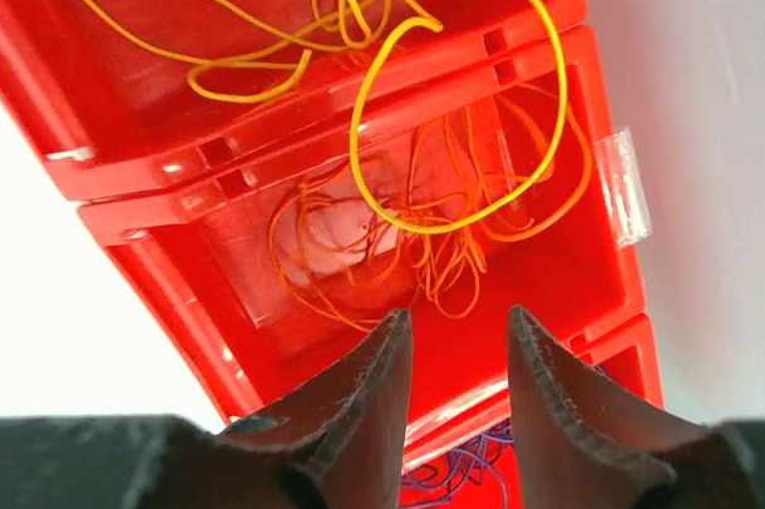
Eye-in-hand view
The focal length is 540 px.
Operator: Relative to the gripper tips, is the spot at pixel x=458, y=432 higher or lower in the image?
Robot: lower
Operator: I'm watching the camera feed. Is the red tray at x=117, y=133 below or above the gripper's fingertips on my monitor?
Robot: above
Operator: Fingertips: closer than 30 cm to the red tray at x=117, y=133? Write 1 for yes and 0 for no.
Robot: 1
